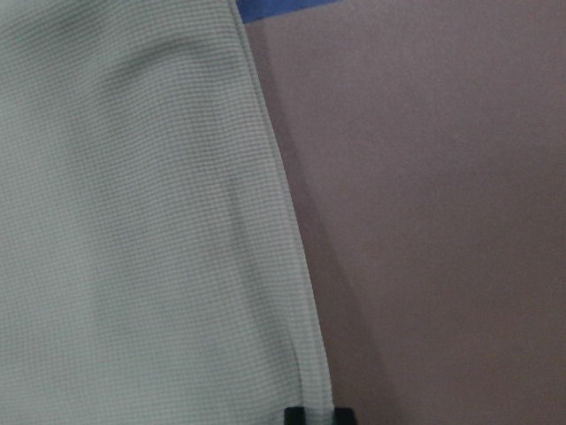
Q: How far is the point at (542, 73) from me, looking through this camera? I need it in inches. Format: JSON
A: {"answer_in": 6.2}
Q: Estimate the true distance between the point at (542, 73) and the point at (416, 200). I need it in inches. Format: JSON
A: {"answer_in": 2.7}
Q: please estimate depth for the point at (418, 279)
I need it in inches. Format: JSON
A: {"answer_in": 6.5}
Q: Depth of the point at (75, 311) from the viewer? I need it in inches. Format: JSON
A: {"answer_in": 6.9}
